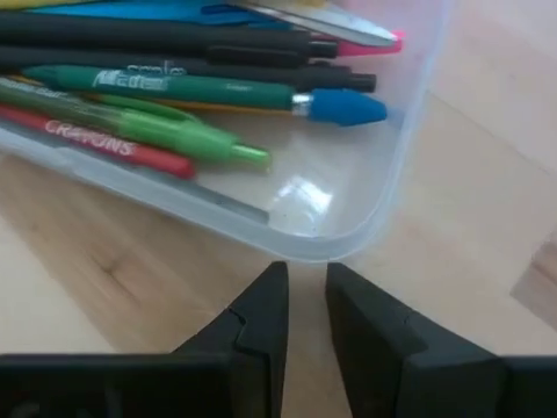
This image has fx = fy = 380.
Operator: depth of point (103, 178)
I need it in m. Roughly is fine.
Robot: 0.12 m
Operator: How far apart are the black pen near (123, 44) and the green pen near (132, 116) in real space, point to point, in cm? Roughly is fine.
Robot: 3 cm
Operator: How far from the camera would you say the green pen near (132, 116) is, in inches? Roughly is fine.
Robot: 5 in
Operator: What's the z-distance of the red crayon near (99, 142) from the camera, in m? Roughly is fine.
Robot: 0.12 m
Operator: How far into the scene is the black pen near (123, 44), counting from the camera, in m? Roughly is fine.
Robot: 0.12 m
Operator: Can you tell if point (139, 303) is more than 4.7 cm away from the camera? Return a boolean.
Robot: true
